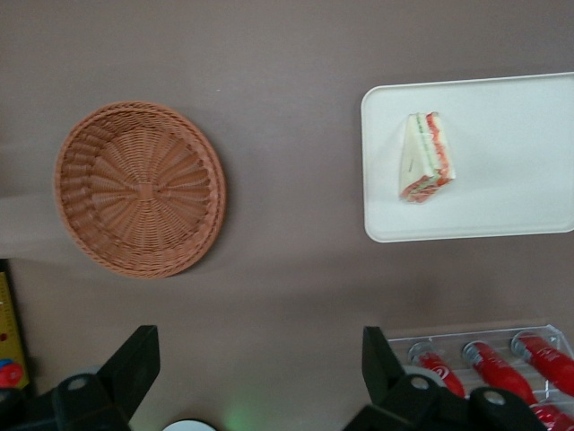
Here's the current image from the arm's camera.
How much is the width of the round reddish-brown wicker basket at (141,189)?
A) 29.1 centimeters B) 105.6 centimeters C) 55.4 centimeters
A)
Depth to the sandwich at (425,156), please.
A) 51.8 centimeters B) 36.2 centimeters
A)
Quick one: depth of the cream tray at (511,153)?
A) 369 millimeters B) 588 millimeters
B)
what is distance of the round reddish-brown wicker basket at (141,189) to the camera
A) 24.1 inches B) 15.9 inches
A)
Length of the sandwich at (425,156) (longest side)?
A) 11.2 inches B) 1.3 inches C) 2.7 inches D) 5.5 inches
D)
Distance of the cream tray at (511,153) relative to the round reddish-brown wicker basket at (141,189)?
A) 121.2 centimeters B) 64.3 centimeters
B)
